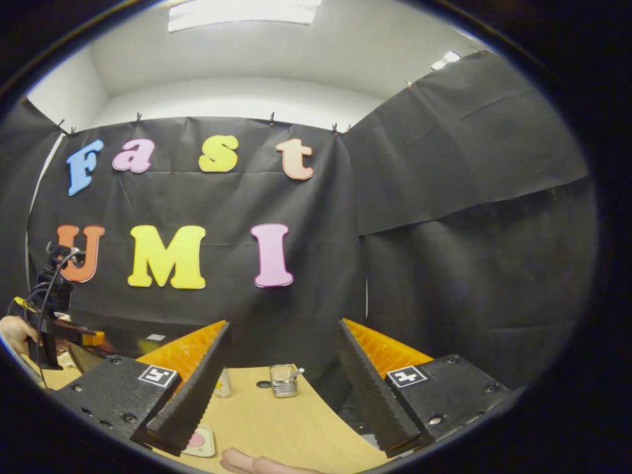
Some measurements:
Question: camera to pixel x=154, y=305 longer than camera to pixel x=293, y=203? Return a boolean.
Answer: false

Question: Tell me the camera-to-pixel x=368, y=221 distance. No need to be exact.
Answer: about 102 centimeters

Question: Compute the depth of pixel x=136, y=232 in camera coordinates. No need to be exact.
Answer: about 67 centimeters

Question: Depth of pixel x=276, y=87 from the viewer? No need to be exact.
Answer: about 150 centimeters

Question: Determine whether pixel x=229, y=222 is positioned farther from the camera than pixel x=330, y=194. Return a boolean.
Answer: false

